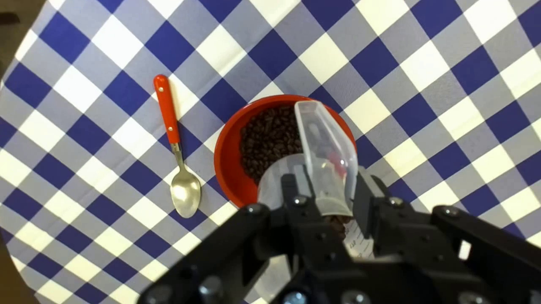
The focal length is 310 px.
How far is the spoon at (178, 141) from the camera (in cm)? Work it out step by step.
True size ≈ 19.0 cm
Opposite edges: (168, 78), (190, 217)
Size in pixels = √((190 - 168)² + (217 - 78)²) = 141 px
Depth = focal length · true size / size in pixels = 310 · 19.0 / 141 = 41.8 cm
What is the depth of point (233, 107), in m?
0.396
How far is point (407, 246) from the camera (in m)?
0.096
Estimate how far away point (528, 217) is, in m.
0.465
